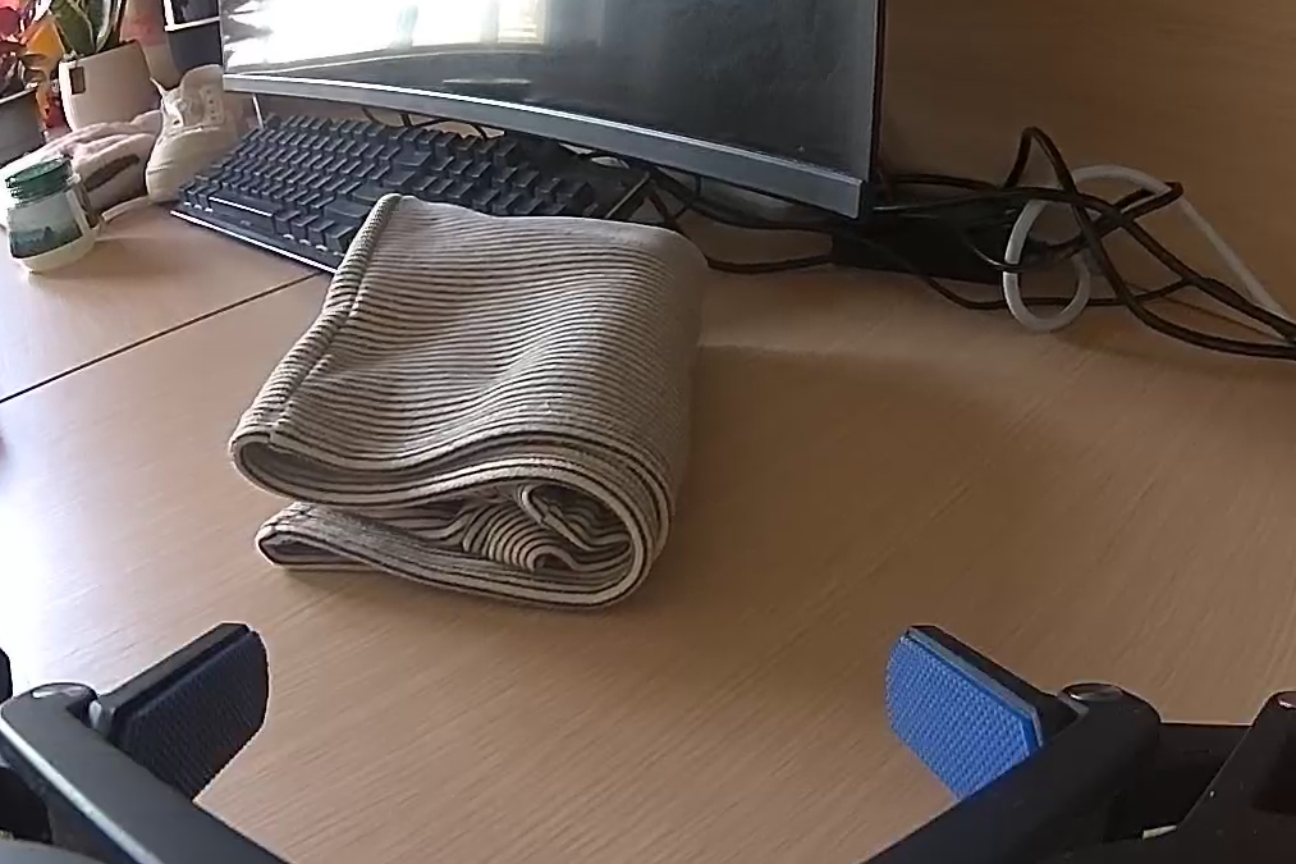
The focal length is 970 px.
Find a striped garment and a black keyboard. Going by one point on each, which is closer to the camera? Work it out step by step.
Striped garment: at (480, 415), depth: about 30.8 cm
Black keyboard: at (302, 184), depth: about 64.9 cm
Comparison: 30.8 < 64.9
Closer: striped garment
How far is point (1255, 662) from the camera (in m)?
0.24
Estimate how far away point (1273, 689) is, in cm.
23.1
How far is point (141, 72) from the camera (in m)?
1.22
